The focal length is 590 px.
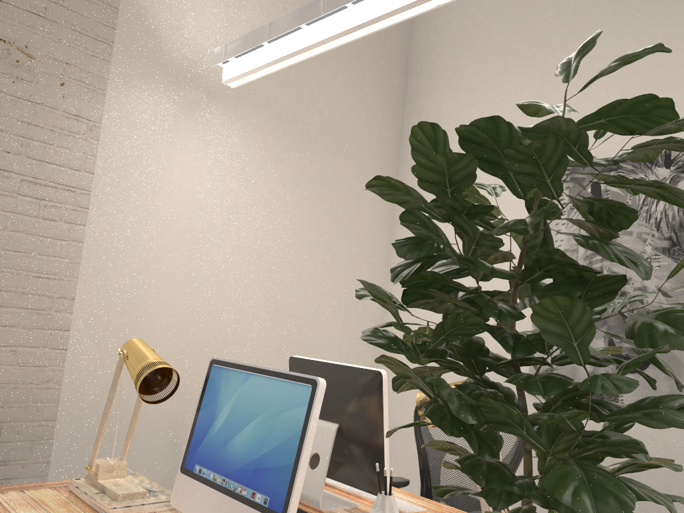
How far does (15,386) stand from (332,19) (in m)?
1.90

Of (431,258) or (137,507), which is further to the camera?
(137,507)

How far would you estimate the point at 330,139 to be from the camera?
358cm

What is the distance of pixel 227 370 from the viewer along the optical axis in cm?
165

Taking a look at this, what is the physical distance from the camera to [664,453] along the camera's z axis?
103 inches

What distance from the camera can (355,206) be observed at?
3729mm

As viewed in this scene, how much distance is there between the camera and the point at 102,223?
2.62m

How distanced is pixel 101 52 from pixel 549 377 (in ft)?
8.42

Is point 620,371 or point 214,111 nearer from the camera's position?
point 620,371

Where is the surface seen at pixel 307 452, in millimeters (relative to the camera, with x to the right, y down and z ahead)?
(-79, 427, 1353)

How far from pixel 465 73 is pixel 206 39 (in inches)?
64.2

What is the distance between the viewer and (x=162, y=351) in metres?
2.82

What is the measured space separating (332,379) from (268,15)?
7.13 feet

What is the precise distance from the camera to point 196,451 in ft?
5.34

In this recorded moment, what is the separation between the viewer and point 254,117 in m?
3.19

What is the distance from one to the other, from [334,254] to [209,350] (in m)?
1.00

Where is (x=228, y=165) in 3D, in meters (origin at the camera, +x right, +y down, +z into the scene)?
(-0.59, -0.52, 3.08)

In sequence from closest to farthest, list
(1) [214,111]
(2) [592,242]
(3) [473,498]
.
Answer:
(2) [592,242]
(3) [473,498]
(1) [214,111]

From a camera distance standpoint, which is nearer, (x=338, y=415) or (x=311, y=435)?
(x=311, y=435)

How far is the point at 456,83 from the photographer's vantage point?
3.76 m

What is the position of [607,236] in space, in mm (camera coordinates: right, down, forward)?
(369, -41, 824)

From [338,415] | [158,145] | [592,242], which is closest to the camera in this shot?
[592,242]

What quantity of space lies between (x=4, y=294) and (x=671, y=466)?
7.82ft
